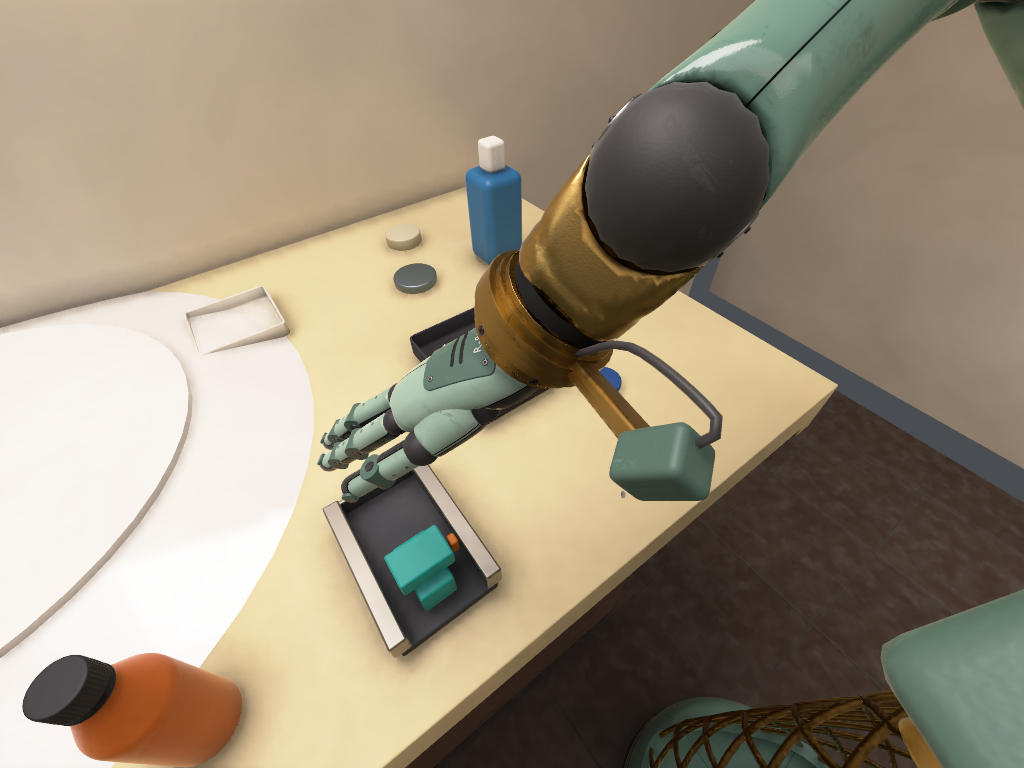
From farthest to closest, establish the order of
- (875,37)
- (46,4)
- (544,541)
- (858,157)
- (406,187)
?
(858,157) > (406,187) > (46,4) > (544,541) > (875,37)

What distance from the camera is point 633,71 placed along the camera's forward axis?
1.00 meters

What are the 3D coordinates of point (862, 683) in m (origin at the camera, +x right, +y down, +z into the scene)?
(0.842, 0.720, 1.073)

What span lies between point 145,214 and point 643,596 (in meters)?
1.34

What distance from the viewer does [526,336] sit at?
0.555ft

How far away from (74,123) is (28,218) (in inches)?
5.45

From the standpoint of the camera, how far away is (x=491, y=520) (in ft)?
1.39

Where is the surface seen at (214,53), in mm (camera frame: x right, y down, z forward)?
(-389, -432, 584)

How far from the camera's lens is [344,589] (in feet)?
1.26

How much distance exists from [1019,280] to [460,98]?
1611 millimetres

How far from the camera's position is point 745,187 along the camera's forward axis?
0.13 m

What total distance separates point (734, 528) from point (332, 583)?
1.29m

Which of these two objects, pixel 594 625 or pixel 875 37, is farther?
pixel 594 625

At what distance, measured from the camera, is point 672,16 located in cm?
97.1

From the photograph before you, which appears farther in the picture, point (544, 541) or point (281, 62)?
point (281, 62)

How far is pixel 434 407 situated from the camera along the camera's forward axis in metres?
0.21

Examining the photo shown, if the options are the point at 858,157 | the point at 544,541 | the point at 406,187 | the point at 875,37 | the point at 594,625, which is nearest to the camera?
the point at 875,37

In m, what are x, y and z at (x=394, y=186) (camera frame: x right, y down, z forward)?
(-0.219, -0.367, 0.831)

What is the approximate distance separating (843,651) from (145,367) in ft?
5.11

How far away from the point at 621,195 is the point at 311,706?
15.64 inches

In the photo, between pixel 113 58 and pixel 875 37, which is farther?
pixel 113 58

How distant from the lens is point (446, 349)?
0.22 m

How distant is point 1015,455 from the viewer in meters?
1.45
